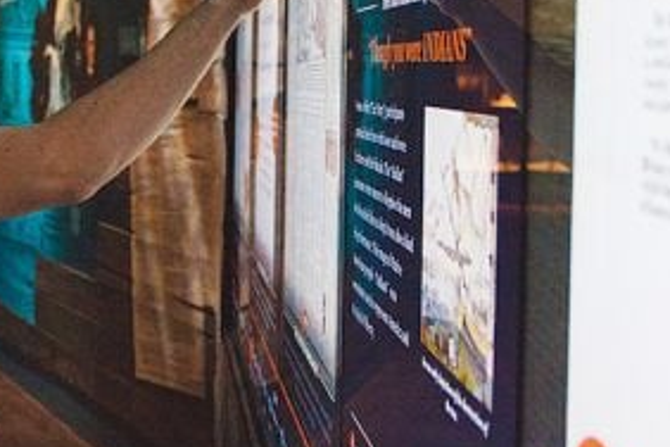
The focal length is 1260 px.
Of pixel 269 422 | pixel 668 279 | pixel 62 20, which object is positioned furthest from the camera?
pixel 62 20

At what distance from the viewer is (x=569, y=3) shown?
32.9 inches

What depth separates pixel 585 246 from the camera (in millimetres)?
806

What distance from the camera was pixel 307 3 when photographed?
203cm

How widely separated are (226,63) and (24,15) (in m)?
2.72

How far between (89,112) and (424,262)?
1.66ft

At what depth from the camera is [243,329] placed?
3216 mm

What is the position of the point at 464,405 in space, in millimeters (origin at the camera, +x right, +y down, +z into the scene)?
(109, 153, 1079)

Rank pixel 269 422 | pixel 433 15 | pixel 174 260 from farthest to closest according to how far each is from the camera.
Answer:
pixel 174 260
pixel 269 422
pixel 433 15

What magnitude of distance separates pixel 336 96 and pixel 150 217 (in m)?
2.79

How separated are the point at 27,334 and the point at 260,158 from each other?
3.67 meters

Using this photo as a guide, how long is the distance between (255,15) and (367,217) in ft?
5.35

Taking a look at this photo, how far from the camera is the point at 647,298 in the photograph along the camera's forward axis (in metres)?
0.71

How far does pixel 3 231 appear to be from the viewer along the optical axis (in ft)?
21.3

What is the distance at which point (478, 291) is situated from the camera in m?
1.03

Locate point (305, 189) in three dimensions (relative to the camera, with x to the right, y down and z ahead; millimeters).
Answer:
(-49, -56, 2048)

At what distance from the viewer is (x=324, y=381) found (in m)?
1.83

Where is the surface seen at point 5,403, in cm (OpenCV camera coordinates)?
(-157, 85, 599)

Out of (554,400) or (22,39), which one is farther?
(22,39)

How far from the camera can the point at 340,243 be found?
1.70 meters

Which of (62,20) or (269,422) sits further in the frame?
(62,20)

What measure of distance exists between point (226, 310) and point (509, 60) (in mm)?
2885
